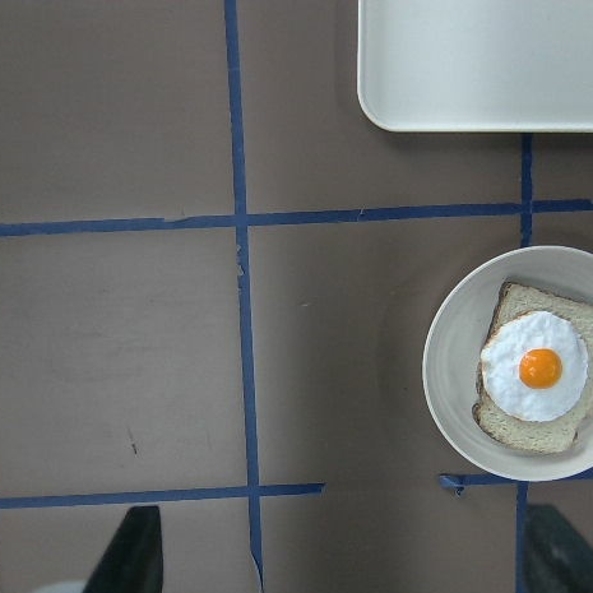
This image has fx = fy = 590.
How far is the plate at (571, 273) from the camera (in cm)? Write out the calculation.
Real size ≈ 19.9 cm
Opposite edges: (540, 246), (540, 480)
Size in pixels = 480 − 246 = 234 px
Distance from the camera = focal length × real size ÷ size in pixels = 590 × 19.9 ÷ 234 = 50.2 cm
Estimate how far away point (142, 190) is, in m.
0.492
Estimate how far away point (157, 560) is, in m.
0.143
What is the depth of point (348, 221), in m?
0.498
